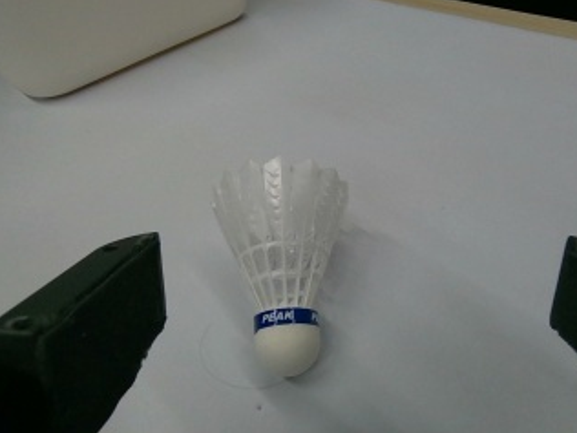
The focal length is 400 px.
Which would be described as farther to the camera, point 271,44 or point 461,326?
point 271,44

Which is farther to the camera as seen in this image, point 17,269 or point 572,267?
point 17,269

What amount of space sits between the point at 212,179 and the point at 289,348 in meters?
0.133

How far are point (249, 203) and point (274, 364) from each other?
0.062m

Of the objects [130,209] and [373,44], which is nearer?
[130,209]

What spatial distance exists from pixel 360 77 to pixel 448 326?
221 millimetres

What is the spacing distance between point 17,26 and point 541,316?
1.257 ft

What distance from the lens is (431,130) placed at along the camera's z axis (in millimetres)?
250

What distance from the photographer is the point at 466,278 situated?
17.1 centimetres

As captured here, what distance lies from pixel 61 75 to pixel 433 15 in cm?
34.7

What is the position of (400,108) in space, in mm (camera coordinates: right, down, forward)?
(79, -76, 274)

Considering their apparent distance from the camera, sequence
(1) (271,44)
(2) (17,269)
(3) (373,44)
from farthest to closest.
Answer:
(1) (271,44), (3) (373,44), (2) (17,269)

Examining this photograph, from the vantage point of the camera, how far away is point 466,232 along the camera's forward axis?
188 mm

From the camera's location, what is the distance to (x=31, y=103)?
35.9 centimetres

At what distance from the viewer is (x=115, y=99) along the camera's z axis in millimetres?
342

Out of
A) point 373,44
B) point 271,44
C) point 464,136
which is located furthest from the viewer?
point 271,44

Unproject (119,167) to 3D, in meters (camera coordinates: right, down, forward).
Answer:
(-0.112, -0.033, 0.272)

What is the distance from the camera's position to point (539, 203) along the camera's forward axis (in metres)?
0.193

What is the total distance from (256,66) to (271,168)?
8.81 inches

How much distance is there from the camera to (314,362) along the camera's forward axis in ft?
0.517

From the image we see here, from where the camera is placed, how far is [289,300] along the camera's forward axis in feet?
0.501

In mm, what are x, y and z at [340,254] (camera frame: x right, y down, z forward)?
(26, 19, 193)

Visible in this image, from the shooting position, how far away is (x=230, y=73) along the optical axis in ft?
1.136
